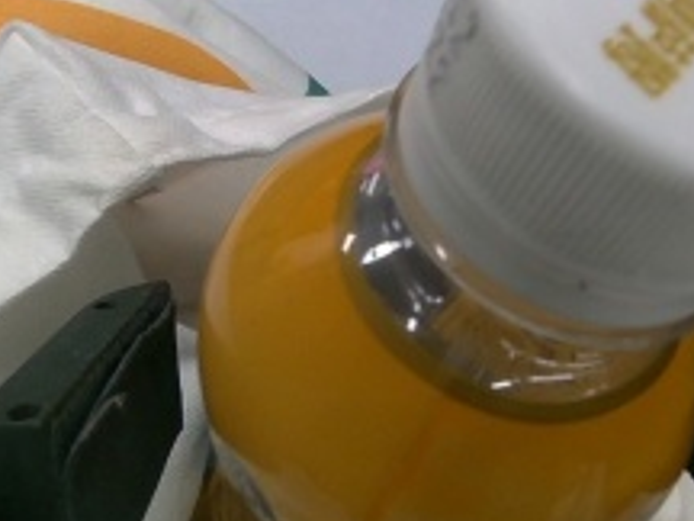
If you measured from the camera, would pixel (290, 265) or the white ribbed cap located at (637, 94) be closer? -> the white ribbed cap located at (637, 94)
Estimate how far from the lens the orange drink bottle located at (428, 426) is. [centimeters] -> approximately 5.8 cm
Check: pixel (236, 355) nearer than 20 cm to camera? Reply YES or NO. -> YES
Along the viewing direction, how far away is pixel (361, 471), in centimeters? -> approximately 6.0 cm
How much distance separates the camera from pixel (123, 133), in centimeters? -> approximately 11.8 cm
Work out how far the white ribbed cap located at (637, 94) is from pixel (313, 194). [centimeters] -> approximately 3.2 cm
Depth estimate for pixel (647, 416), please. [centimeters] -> approximately 6.5 cm
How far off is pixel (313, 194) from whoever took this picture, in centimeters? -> approximately 6.4 cm
